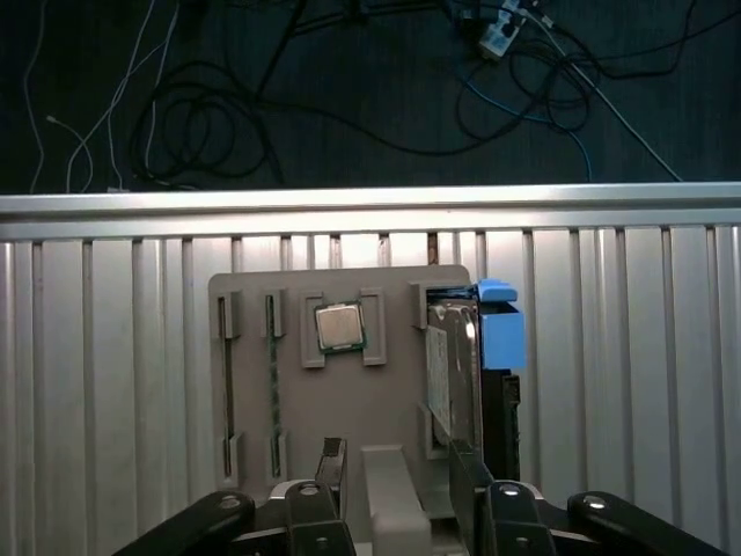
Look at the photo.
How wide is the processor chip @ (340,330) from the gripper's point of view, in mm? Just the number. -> 35
